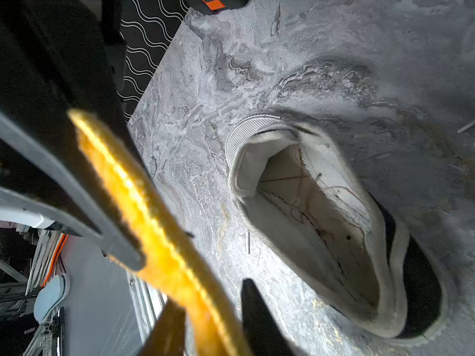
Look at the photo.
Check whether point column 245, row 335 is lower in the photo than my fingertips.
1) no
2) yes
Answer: 2
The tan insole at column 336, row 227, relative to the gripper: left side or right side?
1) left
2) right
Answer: 2
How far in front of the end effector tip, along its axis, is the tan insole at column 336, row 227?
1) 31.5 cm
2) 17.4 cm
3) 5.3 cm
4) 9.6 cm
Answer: 4
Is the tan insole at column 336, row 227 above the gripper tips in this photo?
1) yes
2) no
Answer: 1
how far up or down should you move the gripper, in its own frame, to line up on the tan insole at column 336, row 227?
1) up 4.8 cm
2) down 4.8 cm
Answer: 2
